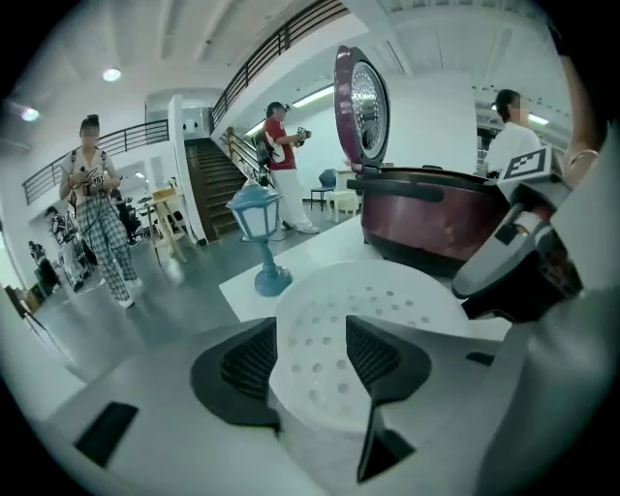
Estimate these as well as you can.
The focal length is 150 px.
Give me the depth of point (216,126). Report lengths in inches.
Around 119.3 inches.
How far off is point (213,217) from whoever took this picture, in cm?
Around 198.6 centimeters.
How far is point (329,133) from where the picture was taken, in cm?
Around 251.7 centimeters.
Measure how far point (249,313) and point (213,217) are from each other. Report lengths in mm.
Around 2328 millimeters.
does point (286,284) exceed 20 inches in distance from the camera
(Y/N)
N.
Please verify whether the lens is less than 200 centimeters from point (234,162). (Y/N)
N.
